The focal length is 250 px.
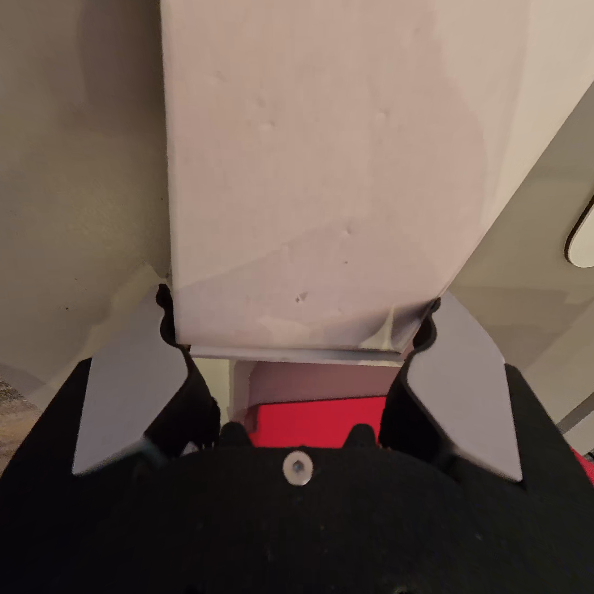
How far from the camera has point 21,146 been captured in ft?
0.308

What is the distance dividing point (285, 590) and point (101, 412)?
55 mm

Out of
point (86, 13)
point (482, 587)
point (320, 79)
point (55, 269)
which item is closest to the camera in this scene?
point (482, 587)

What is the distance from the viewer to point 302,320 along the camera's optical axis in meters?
0.098

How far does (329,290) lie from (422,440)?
2.05 inches

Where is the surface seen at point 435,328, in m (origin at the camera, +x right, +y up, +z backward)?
(0.050, -0.011, -0.090)

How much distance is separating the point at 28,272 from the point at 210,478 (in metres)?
0.143

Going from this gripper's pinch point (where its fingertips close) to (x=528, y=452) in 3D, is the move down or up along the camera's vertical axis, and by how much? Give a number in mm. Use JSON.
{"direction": "down", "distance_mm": 45}

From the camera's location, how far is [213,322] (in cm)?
9.3

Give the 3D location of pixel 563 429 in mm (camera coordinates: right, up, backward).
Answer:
(419, -208, -392)

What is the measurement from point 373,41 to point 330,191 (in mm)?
31

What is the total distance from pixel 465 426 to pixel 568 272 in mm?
207

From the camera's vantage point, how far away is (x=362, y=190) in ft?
0.237

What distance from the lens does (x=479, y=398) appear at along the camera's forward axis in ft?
0.219

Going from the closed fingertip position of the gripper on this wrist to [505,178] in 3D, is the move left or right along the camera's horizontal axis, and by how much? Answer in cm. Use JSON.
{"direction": "right", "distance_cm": 6.3}

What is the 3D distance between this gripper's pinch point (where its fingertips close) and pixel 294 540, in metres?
0.114

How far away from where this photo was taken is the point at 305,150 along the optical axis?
6.5 centimetres

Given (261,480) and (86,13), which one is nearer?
(261,480)

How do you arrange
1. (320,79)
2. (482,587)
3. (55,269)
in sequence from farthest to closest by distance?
(55,269) → (320,79) → (482,587)

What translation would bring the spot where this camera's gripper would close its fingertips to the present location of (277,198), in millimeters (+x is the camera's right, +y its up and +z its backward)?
(-6, 18, 72)

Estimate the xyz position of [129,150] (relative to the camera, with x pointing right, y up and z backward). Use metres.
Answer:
(-0.067, 0.059, -0.101)

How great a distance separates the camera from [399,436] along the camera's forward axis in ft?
0.239

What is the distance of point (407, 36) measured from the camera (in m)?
0.054

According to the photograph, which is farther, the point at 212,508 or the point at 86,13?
the point at 86,13

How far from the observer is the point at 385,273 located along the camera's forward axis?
90 millimetres

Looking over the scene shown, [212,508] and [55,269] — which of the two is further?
[55,269]

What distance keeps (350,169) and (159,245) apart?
0.101 metres
